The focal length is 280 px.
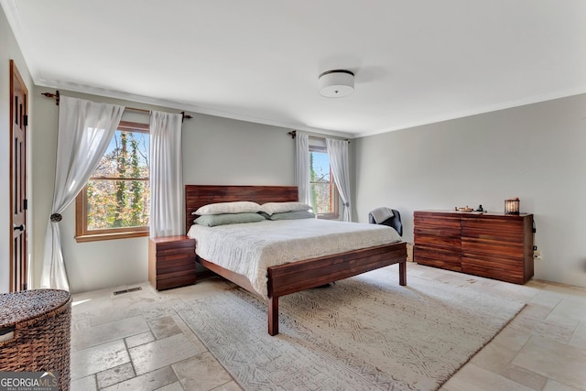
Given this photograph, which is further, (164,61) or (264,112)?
(264,112)

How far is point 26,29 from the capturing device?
2.19m

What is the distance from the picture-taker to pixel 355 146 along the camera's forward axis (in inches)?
249

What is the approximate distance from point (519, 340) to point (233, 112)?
4288mm

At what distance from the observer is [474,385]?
5.77ft

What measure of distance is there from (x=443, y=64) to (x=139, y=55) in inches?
115

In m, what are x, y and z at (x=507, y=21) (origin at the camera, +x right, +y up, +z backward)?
(1.59, 1.29, -2.08)

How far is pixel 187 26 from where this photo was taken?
7.02 ft

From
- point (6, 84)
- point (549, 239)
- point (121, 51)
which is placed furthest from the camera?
point (549, 239)

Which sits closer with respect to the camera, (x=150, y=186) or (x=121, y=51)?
(x=121, y=51)

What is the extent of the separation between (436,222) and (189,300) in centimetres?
373

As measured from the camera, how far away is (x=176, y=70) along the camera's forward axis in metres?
2.89

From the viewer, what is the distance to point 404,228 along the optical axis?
5.41m

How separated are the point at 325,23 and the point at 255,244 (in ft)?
6.15

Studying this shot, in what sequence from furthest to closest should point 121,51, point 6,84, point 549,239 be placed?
point 549,239 → point 121,51 → point 6,84

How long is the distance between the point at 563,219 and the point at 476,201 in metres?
1.02

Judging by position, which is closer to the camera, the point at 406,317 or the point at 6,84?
the point at 6,84

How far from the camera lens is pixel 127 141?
3.72m

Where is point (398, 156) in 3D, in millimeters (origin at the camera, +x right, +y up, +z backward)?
(2060, 767, -5477)

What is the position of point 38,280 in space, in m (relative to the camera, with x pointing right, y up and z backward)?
(-2.81, -0.94, -3.11)

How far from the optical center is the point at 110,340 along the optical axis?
230 cm

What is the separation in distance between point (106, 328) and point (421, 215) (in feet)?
14.4

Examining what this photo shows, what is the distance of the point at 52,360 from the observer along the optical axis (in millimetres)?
1239
